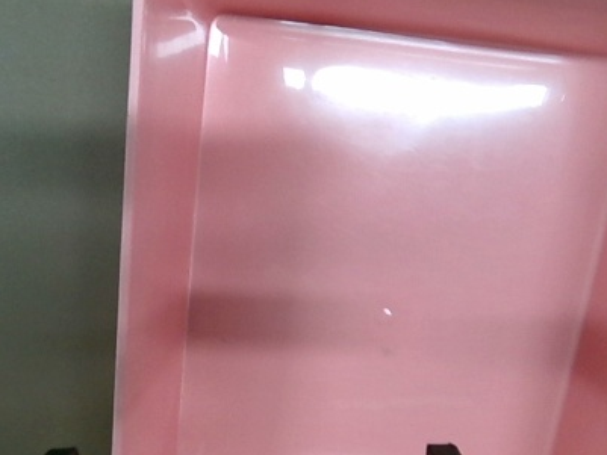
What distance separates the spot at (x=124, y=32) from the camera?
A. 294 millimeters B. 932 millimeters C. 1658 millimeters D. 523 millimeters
A. 294 millimeters
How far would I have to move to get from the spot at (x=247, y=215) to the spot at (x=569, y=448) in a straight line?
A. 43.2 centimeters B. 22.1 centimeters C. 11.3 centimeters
B. 22.1 centimeters
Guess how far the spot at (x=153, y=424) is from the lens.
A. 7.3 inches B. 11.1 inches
B. 11.1 inches
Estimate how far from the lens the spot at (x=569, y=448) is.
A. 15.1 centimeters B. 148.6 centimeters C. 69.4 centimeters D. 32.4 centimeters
D. 32.4 centimeters
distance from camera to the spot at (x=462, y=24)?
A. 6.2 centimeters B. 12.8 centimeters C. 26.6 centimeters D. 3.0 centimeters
C. 26.6 centimeters
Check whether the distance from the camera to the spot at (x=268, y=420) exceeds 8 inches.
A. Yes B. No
A. Yes
